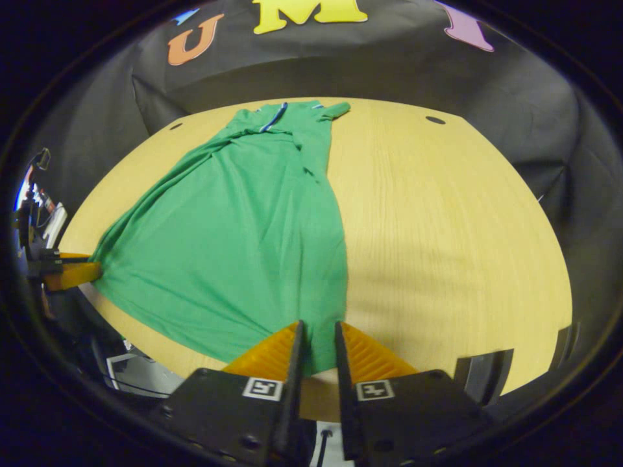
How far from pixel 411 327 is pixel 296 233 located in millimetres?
140

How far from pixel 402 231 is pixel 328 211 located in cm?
7.8

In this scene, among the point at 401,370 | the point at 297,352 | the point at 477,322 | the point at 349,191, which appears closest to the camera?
the point at 401,370

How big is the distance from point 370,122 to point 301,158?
213 mm

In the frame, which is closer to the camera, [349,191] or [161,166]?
[349,191]

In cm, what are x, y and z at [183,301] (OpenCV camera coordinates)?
(-12.2, 7.2, 15.9)

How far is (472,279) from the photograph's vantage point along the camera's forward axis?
150mm

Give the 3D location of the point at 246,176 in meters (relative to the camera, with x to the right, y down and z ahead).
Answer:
(-0.088, -0.087, 0.263)

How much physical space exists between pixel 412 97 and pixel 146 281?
77.4 centimetres

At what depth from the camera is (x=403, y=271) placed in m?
0.165

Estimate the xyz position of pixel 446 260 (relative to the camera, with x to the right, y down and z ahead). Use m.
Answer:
(0.128, 0.028, 0.166)

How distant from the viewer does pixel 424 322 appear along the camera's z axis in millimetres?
135

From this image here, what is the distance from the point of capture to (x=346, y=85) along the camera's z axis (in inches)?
18.49

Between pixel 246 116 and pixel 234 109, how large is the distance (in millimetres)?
186

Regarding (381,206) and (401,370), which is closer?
(401,370)

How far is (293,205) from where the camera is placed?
223mm

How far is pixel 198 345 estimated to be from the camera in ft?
0.438

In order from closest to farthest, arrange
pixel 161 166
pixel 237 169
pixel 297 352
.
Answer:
pixel 297 352 → pixel 237 169 → pixel 161 166

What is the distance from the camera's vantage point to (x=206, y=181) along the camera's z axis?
269mm

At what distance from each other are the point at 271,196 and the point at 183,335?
0.194 m

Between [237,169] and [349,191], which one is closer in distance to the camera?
[349,191]

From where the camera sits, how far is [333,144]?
0.305 m

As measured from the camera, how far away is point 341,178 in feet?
0.816
